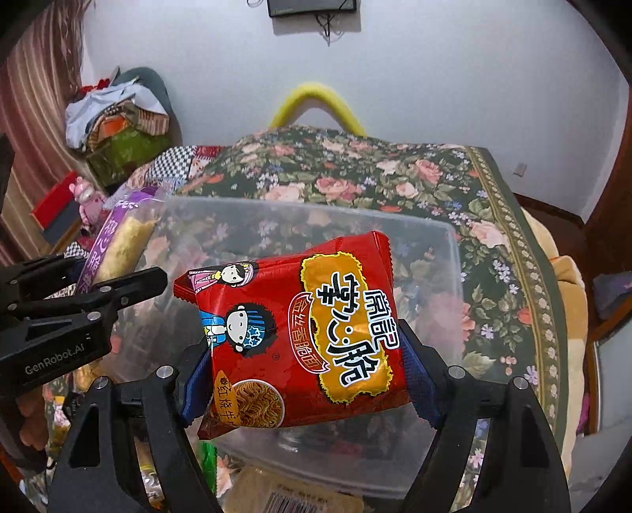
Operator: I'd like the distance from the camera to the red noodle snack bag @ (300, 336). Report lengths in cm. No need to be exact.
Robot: The red noodle snack bag @ (300, 336) sits about 9 centimeters away.
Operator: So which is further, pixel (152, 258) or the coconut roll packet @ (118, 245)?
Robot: Pixel (152, 258) is farther.
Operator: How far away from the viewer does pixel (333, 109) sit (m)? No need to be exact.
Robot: The camera is 1.07 meters from pixel (333, 109).
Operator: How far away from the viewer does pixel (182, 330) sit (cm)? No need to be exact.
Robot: I'd say 20 centimeters.
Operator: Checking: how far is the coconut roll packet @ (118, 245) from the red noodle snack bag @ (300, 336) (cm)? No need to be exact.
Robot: Around 12 centimeters.
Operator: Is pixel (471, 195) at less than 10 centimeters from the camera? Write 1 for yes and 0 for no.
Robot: 0
